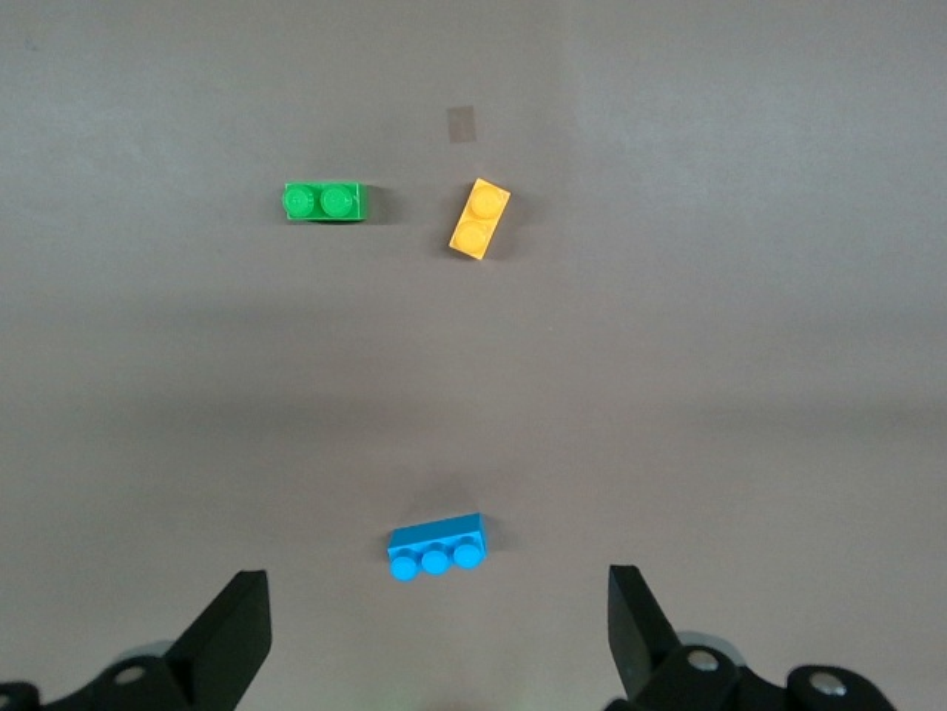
Input: In photo terms, if a rope tied to the green brick near (x=307, y=200) is pulled rightwards, does the green brick near (x=307, y=200) move away from the centre or toward the centre?
Output: toward the centre
Input: If pixel rows were numbered from the bottom of the photo upward, which of the block near (x=435, y=547) or the green brick near (x=307, y=200) would sit on a higher-numbered row?
Output: the green brick
